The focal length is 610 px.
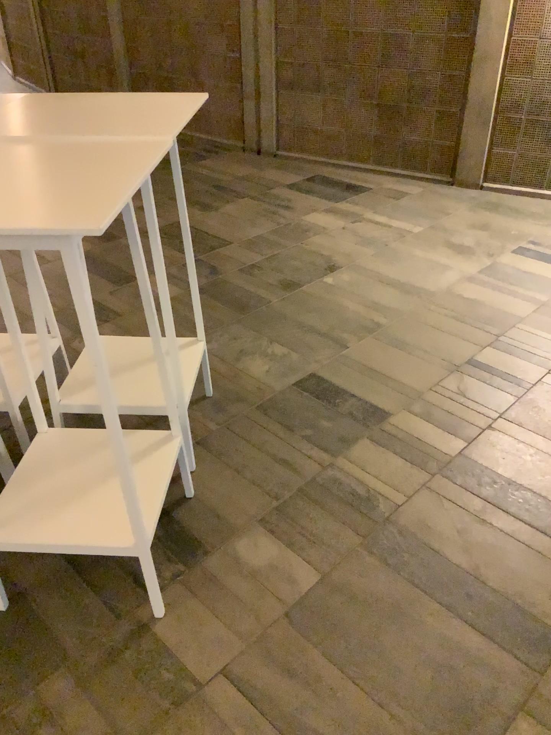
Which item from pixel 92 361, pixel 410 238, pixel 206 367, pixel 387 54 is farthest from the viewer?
pixel 387 54

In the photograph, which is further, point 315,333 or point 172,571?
point 315,333

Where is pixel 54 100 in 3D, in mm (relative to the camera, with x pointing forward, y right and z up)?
(1949, -703, 828)

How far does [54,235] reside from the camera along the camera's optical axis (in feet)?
3.59

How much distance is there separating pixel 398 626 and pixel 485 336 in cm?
169

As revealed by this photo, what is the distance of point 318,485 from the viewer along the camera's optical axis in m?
2.15

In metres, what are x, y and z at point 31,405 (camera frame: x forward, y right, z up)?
(2.03, -0.81, -0.15)

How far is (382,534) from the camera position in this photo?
1.96 m

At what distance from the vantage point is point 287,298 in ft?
11.0

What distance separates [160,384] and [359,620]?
875 mm

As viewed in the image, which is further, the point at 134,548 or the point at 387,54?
the point at 387,54

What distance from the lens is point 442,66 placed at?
450 centimetres

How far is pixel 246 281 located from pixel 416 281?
3.20 ft

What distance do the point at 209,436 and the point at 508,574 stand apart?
1163mm

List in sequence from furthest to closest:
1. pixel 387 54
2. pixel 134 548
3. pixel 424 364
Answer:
1. pixel 387 54
2. pixel 424 364
3. pixel 134 548

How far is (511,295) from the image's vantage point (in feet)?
10.9

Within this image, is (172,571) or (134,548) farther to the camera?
(172,571)

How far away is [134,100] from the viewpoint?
193 centimetres

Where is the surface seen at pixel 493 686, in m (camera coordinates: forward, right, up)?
(1.55, 0.56, -0.83)

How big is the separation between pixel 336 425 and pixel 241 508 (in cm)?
56

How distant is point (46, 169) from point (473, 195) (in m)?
3.99

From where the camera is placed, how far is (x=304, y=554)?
1.90m

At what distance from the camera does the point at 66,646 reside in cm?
166
